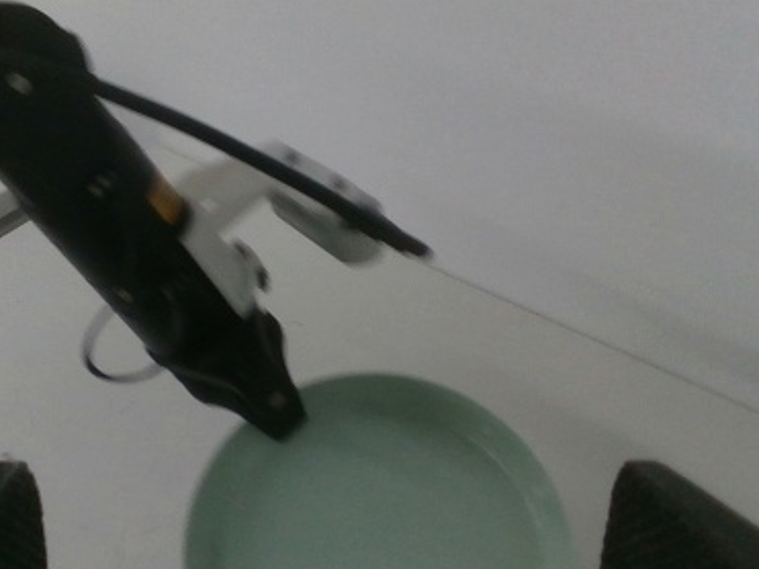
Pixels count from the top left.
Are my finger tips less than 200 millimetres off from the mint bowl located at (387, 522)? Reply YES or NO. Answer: NO.
